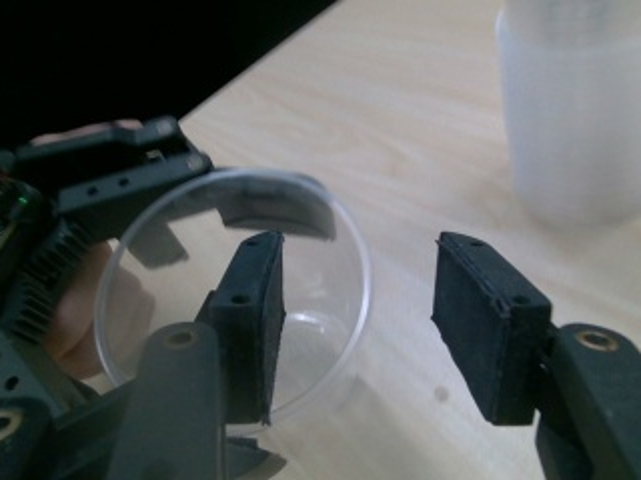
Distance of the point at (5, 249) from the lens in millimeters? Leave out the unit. 123
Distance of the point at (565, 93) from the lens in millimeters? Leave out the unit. 165
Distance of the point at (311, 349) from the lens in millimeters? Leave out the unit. 226
